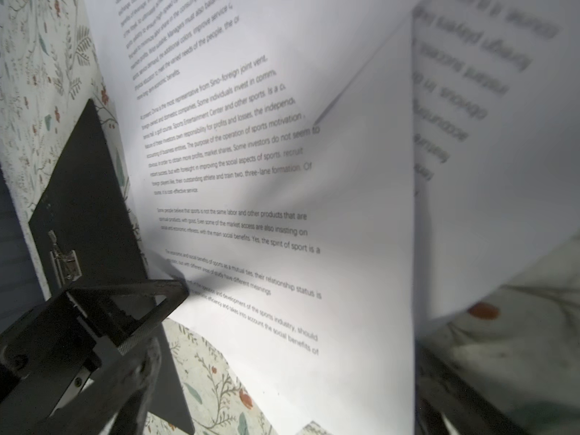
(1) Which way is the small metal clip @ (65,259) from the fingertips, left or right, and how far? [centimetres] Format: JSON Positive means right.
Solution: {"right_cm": -31.9}
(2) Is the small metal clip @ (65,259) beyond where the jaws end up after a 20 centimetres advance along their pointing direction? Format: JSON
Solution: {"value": true}
